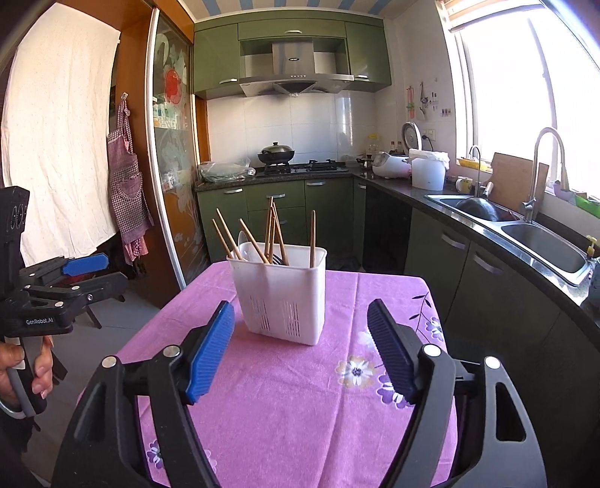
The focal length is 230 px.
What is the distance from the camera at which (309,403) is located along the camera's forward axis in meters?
0.264

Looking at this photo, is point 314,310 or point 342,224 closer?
point 314,310

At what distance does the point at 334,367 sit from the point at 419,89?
6.449 feet

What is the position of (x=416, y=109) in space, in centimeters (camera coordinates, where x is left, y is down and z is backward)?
(-95.6, -111.2, -144.2)

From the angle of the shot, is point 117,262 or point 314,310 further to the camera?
point 117,262

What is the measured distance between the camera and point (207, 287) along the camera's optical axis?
21.22 inches

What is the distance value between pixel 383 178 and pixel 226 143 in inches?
59.45

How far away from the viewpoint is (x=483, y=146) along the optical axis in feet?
3.362

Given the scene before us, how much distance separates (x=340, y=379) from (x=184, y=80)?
209.3 cm

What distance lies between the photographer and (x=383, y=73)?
1.515 metres

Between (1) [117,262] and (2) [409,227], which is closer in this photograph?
(2) [409,227]

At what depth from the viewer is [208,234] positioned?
72.92 inches

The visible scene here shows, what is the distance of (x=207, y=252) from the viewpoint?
1.932 meters

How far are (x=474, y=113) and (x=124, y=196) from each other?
2247 millimetres

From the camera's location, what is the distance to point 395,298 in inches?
17.98

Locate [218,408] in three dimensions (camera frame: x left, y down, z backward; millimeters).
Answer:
(112, 226, -253)

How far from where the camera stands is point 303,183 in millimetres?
1742

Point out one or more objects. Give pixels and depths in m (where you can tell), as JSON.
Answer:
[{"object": "glass sliding door", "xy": [169, 180]}, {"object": "white slotted utensil holder", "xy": [279, 295], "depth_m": 0.327}, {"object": "pink flowered tablecloth", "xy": [300, 405], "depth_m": 0.262}, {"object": "white spoon", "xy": [243, 240]}]
